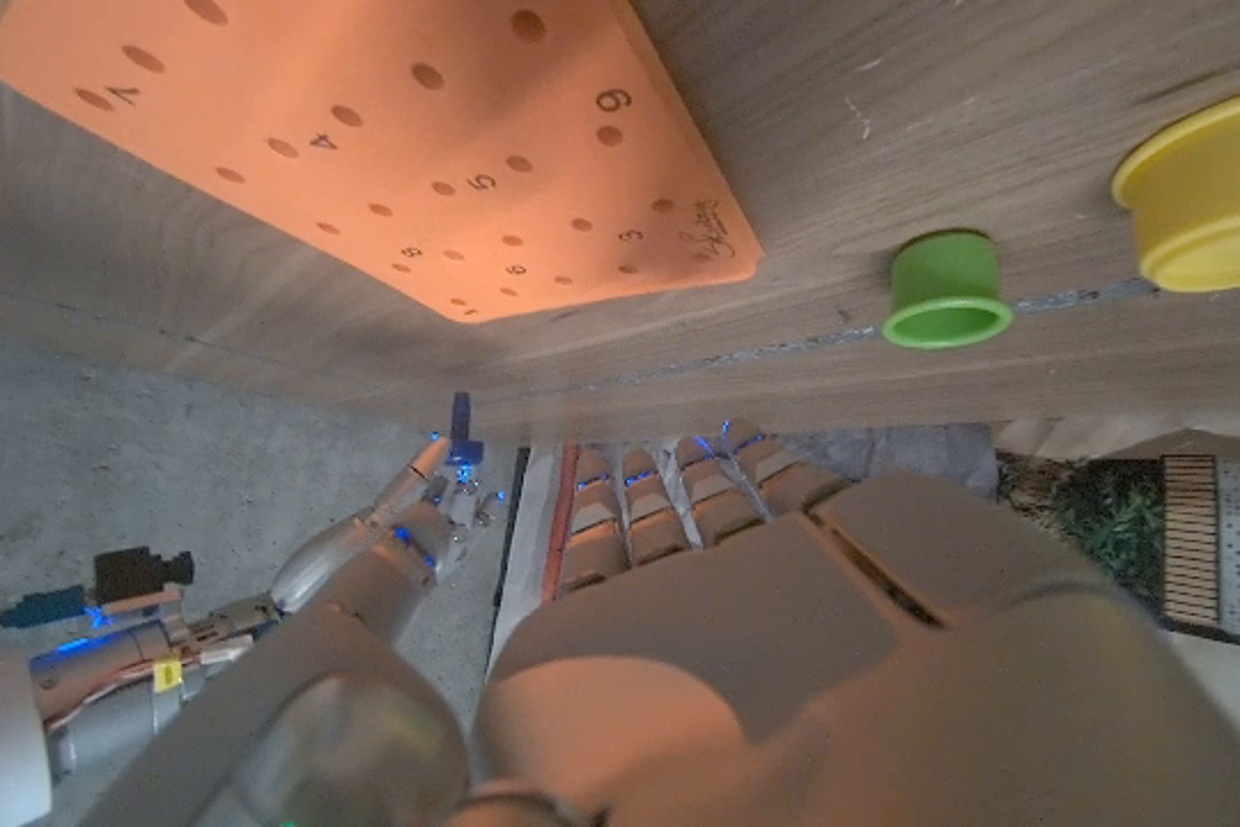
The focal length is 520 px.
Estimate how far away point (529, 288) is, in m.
0.278
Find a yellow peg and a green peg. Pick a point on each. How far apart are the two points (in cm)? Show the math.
Yellow peg: pixel (1236, 182), depth ~ 14.4 cm
Green peg: pixel (942, 292), depth ~ 20.5 cm
Difference across the image ~ 4.9 cm
Depth difference = 20.5 - 14.4 = 6.1 cm
Straight-line distance = sqrt(difference across the image**2 + depth difference**2) = sqrt(4.9**2 + 6.1**2) = 7.8 cm
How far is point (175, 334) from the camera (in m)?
0.453
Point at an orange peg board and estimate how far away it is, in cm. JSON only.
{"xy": [386, 159], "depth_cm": 19.0}
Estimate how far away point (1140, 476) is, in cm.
40.9
